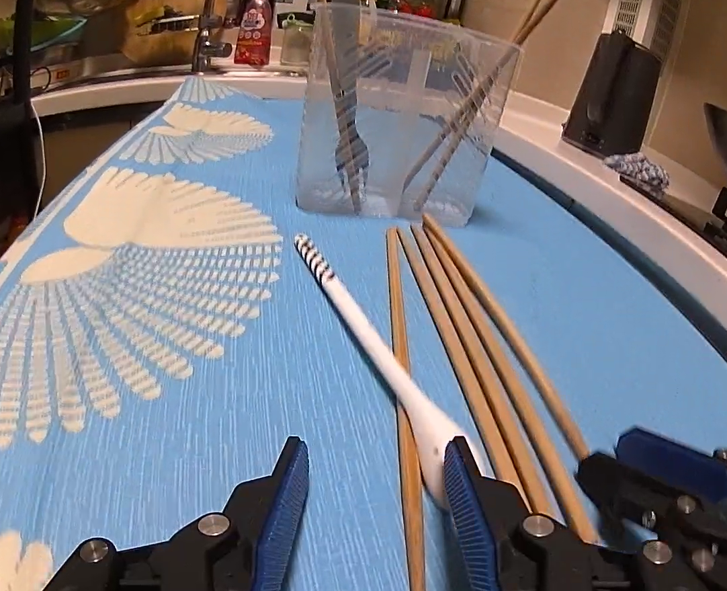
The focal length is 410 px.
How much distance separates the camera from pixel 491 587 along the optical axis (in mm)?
60

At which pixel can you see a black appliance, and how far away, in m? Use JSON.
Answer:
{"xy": [613, 94], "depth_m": 0.547}

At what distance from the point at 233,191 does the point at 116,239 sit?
111 millimetres

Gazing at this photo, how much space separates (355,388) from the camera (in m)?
0.161

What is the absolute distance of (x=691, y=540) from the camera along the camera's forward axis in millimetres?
68

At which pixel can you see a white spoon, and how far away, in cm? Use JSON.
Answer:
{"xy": [378, 363], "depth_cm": 16.7}

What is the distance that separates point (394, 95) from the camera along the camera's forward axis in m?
0.263

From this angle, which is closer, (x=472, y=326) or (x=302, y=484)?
(x=302, y=484)

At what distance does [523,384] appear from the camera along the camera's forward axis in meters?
0.175

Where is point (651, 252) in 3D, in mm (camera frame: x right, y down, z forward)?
(274, -49, 326)

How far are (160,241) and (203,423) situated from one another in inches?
5.44

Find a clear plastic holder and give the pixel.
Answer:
(398, 107)

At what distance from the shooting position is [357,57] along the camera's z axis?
0.242 metres

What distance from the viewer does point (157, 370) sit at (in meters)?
0.149

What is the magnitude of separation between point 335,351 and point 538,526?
0.397 feet

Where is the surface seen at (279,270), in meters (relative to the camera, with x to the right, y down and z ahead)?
(-0.046, -0.014, 0.224)

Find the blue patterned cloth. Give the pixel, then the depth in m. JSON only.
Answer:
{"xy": [109, 376], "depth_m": 0.140}

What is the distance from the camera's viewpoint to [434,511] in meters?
0.118

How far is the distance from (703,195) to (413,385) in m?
0.929

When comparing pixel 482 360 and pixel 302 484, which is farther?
pixel 482 360
